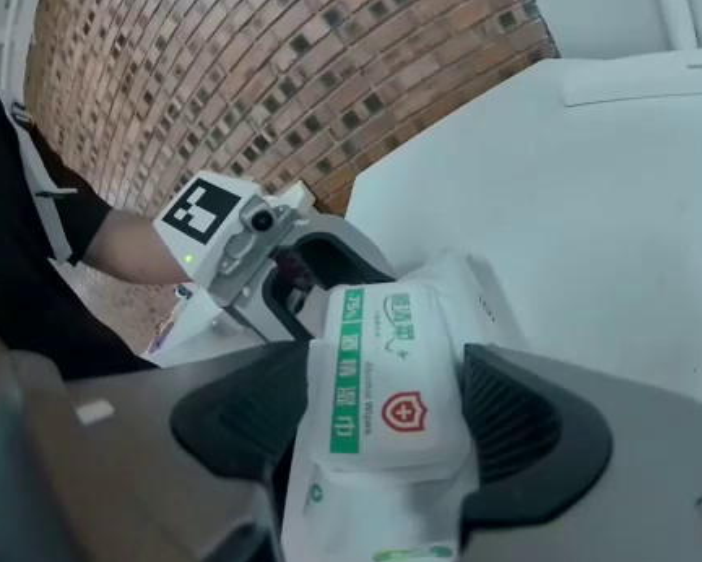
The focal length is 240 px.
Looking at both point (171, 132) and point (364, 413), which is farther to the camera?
point (171, 132)

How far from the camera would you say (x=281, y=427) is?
0.09m

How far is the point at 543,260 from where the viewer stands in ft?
0.52

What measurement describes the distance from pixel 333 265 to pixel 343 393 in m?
0.14

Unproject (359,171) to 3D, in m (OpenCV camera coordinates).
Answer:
(0.021, -0.327, 0.686)

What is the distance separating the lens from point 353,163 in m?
0.67

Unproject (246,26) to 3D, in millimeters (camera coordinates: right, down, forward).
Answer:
(-311, -633, 413)

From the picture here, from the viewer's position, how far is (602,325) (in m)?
0.11

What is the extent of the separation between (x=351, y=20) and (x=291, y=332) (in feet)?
2.20

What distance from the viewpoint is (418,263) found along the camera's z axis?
25.9cm

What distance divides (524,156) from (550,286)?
18.7 centimetres

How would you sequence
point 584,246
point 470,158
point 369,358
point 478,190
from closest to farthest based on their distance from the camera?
1. point 369,358
2. point 584,246
3. point 478,190
4. point 470,158

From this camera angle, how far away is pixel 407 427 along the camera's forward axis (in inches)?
3.46

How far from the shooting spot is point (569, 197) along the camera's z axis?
6.24 inches

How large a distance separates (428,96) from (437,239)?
0.48 metres

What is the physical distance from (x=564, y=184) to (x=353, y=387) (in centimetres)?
24.8

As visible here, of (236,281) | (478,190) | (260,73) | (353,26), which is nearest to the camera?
(236,281)

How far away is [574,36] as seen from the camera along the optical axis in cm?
21.8

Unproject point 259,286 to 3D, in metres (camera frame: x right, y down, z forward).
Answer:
(-0.073, 0.006, 0.197)

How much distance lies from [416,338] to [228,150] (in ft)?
2.83

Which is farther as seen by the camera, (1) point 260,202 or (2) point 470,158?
(2) point 470,158

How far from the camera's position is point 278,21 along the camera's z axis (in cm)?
40.0
